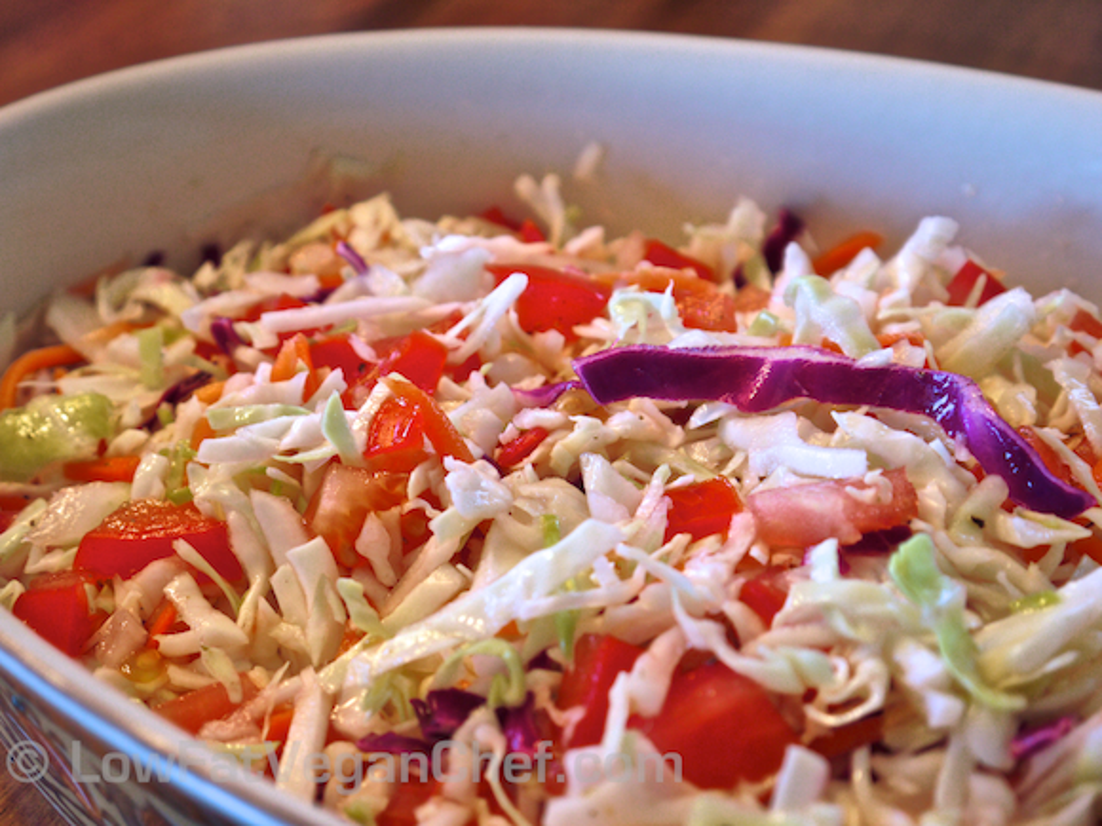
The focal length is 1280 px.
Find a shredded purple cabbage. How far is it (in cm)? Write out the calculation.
Pixel: (833, 388)
Endpoints: (574, 361), (1091, 498)
Span in the image = sqrt((1091 - 574)^2 + (498 - 361)^2) = 535 px
Physical span: about 6.8 cm
Distance from the camera = focal length * physical span / span in the image = 1280 * 6.8 / 535 = 16.3 cm
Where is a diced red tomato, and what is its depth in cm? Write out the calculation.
Pixel: (719, 728)
Endpoints: (633, 716), (783, 750)
Span in the image = sqrt((783 - 633)^2 + (750 - 716)^2) = 154 px
Physical span: about 1.6 cm
Distance from the camera = focal length * physical span / span in the image = 1280 * 1.6 / 154 = 13.3 cm
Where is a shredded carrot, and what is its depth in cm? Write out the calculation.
Pixel: (103, 469)
Endpoints: (63, 471), (139, 462)
Span in the image = sqrt((139 - 63)^2 + (471 - 462)^2) = 77 px
Physical span: about 1.1 cm
Distance from the camera = focal length * physical span / span in the image = 1280 * 1.1 / 77 = 18.3 cm
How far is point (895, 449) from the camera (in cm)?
15.5
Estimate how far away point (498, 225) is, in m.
0.230
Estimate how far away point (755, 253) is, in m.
0.216
